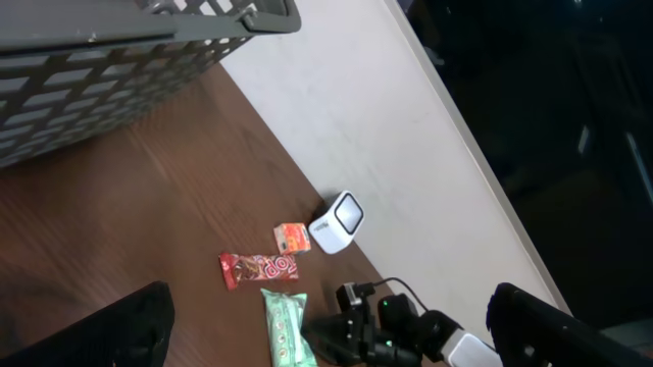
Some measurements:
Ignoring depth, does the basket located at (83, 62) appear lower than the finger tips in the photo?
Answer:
no
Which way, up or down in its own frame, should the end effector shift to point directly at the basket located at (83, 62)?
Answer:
up
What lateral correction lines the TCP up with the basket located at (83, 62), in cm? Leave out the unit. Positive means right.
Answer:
-12.8
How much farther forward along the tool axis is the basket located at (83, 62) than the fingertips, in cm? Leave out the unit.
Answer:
11.1
